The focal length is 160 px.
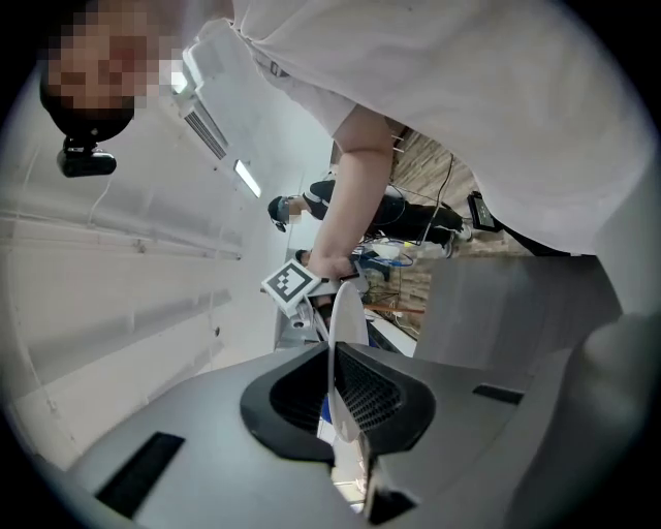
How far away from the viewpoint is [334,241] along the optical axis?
26.8cm

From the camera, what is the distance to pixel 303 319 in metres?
0.244

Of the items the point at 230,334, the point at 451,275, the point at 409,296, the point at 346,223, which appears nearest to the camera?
the point at 346,223

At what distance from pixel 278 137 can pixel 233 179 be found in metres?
1.486

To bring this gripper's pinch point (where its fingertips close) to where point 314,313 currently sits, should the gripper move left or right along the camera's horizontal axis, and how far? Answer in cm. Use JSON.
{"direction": "left", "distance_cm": 3.1}

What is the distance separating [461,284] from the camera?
0.542 meters

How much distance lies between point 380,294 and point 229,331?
421.9 cm

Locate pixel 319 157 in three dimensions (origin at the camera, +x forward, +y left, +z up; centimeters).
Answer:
(379.9, 29.8, 304.0)

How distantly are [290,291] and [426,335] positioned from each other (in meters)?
0.790

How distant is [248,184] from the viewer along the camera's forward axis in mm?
2541

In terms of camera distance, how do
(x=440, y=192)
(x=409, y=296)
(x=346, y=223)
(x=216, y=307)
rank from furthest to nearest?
(x=216, y=307) → (x=409, y=296) → (x=440, y=192) → (x=346, y=223)

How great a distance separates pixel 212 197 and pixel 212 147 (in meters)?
1.301

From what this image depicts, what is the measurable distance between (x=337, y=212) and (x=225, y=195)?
142.23 inches

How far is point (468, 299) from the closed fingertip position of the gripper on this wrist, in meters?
0.663

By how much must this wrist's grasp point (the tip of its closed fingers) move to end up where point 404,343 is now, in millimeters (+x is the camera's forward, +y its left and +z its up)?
(1703, -954, -941)

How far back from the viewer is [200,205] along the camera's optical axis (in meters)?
2.151

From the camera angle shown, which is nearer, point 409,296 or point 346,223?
point 346,223

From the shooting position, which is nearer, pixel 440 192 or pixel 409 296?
pixel 440 192

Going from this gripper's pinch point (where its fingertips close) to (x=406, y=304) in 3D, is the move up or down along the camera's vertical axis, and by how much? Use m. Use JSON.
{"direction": "down", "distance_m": 0.491}

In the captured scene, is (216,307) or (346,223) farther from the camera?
(216,307)

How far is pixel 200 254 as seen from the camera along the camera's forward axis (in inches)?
93.23

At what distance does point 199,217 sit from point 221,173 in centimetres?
96.8

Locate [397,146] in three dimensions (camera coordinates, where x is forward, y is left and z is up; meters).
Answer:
(2.966, -1.562, 2.848)

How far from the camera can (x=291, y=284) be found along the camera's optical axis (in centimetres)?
22.3

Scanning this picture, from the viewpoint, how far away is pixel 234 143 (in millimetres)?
2339

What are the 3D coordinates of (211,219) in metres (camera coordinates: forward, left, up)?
(2.550, 2.321, 0.934)

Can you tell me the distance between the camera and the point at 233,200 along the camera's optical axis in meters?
3.129
